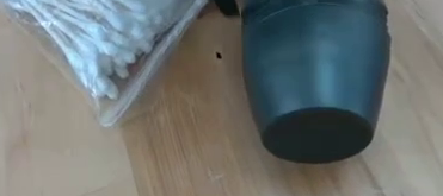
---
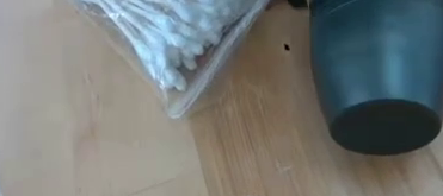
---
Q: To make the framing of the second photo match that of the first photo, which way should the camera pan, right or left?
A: right
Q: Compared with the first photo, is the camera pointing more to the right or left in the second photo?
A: left
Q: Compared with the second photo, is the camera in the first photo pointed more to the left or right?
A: right
